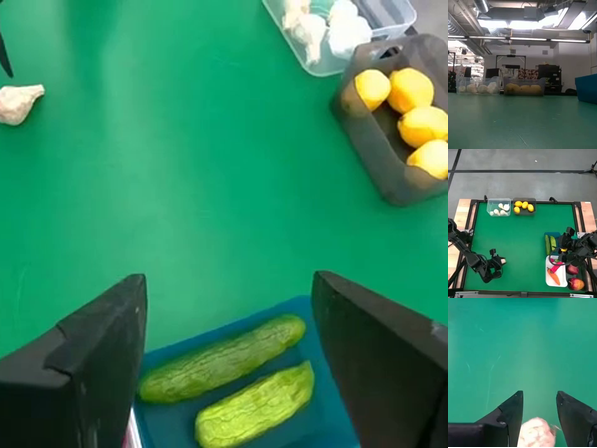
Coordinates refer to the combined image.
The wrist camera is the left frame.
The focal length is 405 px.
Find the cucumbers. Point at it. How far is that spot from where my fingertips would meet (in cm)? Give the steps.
Where the fingertips would meet: at (228, 291), depth: about 10.9 cm
Cucumbers: at (220, 358), depth: about 36.3 cm
Ahead = object depth - fingertip depth = 36.3 - 10.9 = 25.4 cm
Right of the fingertips: about 1.8 cm
Down from the fingertips: about 10.4 cm
Total distance = sqrt(ahead^2 + right^2 + down^2) = sqrt(25.4^2 + 1.8^2 + 10.4^2) = 27.5 cm
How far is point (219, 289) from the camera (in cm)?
43.4
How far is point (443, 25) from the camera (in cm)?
215.7
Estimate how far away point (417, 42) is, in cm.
53.3
